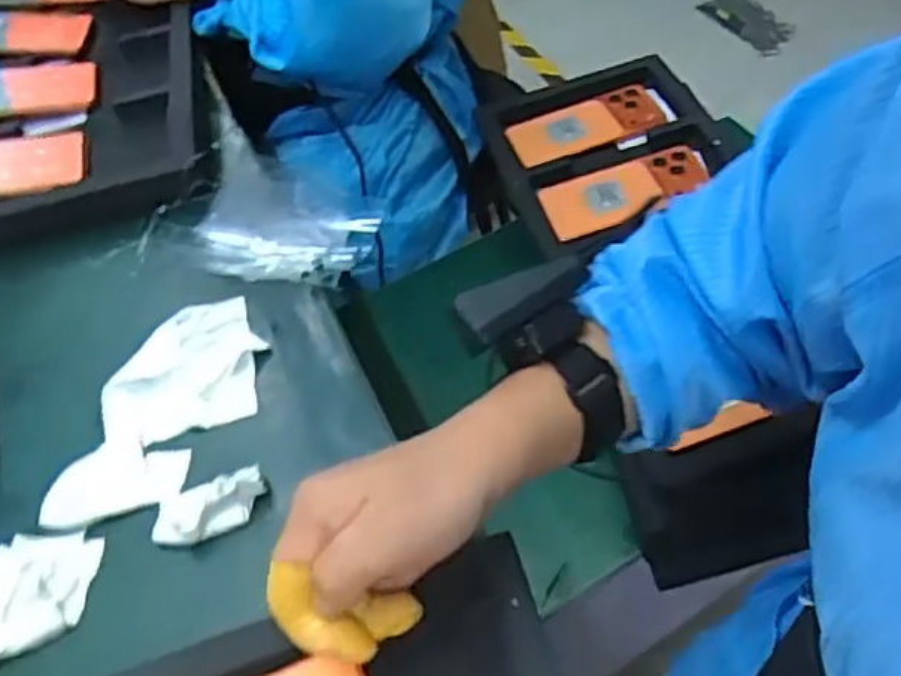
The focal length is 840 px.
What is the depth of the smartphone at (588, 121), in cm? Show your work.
Opposite edges: (512, 150), (659, 100)
Actual size parallel to the image plane ≈ 16.5 cm
Apparent size = √((659 − 512)² + (150 − 100)²) = 155 px
Distance from the camera = focal length × actual size ÷ apparent size = 840 × 16.5 ÷ 155 = 89.4 cm
